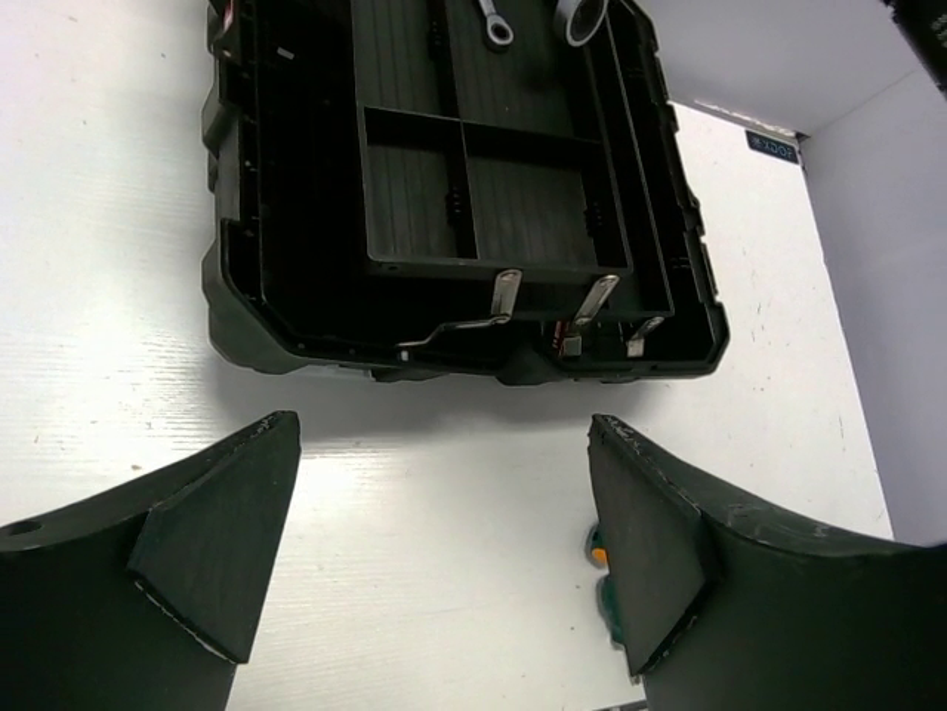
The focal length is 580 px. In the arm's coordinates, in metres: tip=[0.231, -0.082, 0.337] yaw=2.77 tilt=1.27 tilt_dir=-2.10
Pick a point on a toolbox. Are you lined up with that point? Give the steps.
Toolbox: pixel (441, 203)
Where the gripper would land if lowered vertically: (258, 520)
Gap right in the image ~ 0.052 m
Gap up in the image ~ 0.159 m
Image right, in the arm's axes = (cos(yaw), sin(yaw)) = (cos(2.77), sin(2.77)) = (-0.932, 0.363)
Image up, in the arm's axes = (-sin(yaw), cos(yaw)) = (-0.363, -0.932)
Move = gap right * image right + gap up * image up = 0.052 * (-0.932, 0.363) + 0.159 * (-0.363, -0.932) = (-0.106, -0.129) m
Goal = tip + move = (0.231, -0.082) + (-0.106, -0.129) = (0.125, -0.211) m
Length of the move = sqrt((-0.106)**2 + (-0.129)**2) = 0.167 m
Lined up (within 0.02 m)? 0.167 >= 0.02, so no
